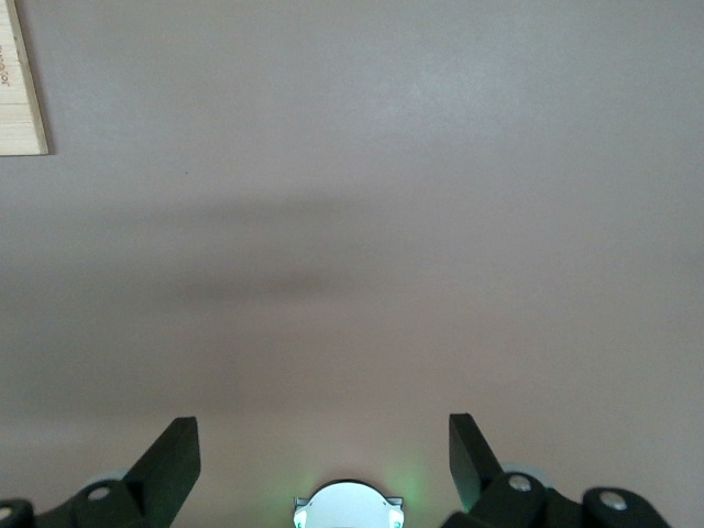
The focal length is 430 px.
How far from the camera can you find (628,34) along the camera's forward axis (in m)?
0.513

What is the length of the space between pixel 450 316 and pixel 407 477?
295 mm

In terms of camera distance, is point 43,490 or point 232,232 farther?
point 43,490

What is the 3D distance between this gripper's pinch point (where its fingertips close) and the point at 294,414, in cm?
54.5

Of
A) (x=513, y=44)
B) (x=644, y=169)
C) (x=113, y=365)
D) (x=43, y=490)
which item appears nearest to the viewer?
(x=513, y=44)

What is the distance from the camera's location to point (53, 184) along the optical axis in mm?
582

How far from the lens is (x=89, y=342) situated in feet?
2.121

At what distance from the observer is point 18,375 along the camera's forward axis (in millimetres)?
665

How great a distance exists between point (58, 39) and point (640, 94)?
0.736m

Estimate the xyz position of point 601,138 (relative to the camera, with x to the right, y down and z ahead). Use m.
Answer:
(0.320, -0.166, 0.548)

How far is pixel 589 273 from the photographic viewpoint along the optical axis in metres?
0.598

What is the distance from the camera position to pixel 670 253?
1.926ft

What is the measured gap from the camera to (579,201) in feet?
1.874

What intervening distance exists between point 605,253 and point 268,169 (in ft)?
1.569

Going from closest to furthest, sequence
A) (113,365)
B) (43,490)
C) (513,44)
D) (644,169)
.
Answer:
(513,44) < (644,169) < (113,365) < (43,490)

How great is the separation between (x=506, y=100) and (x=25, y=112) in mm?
618

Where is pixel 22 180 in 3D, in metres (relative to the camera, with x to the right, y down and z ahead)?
(-0.458, -0.117, 0.581)

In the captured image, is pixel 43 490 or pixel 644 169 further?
pixel 43 490

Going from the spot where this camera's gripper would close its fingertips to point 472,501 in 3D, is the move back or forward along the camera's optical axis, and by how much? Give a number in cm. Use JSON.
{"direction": "back", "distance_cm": 3.4}

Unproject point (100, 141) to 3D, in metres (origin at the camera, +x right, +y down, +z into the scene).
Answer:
(-0.340, -0.167, 0.565)

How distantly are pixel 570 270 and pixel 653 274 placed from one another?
0.390 ft

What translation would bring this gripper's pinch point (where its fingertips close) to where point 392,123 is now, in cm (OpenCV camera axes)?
(5.9, -24.4, 38.7)

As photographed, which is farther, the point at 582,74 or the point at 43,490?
the point at 43,490

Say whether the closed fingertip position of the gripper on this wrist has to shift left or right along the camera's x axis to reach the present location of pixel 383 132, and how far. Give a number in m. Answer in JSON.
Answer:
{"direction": "right", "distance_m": 0.048}

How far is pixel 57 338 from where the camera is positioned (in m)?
0.646

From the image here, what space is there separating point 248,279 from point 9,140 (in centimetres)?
36.0

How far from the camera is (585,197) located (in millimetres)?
569
